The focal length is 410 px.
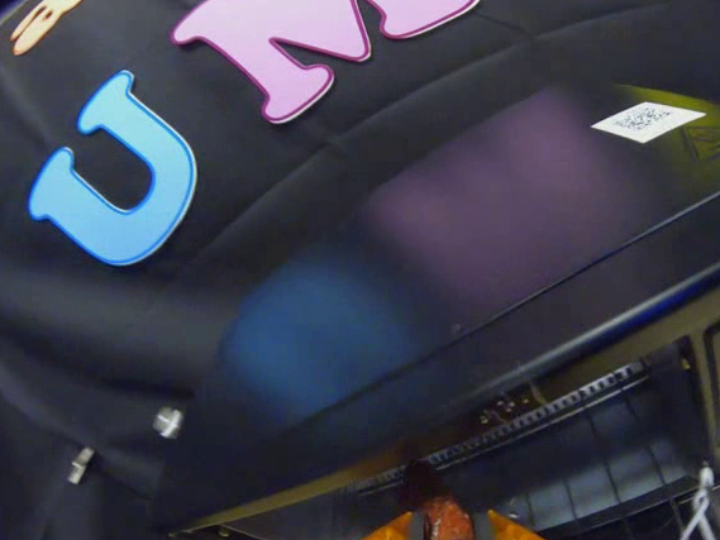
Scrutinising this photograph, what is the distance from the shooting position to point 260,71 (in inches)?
20.05

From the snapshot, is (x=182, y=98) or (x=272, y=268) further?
(x=272, y=268)

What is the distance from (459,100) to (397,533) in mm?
557

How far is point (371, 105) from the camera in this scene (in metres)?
0.528

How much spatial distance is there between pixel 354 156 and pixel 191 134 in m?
0.250

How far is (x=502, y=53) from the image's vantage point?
0.470m

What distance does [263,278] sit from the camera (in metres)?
0.667

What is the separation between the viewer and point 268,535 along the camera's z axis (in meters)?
0.185

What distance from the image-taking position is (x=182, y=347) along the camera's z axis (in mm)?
725

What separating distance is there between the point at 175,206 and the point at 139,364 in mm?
369

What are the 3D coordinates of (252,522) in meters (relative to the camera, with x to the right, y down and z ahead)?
(-0.068, 0.152, 0.182)

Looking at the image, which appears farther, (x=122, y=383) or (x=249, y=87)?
(x=122, y=383)

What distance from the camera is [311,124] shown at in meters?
0.547

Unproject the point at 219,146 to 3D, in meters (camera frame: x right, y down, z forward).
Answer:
(-0.211, -0.215, 0.565)

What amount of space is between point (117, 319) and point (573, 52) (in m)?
0.896

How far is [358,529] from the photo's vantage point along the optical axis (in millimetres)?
227

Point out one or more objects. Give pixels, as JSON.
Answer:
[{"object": "black toaster oven", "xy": [530, 245]}, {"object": "wire rack", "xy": [594, 454]}, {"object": "white tie", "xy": [700, 517]}]

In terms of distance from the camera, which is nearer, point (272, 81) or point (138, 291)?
point (272, 81)
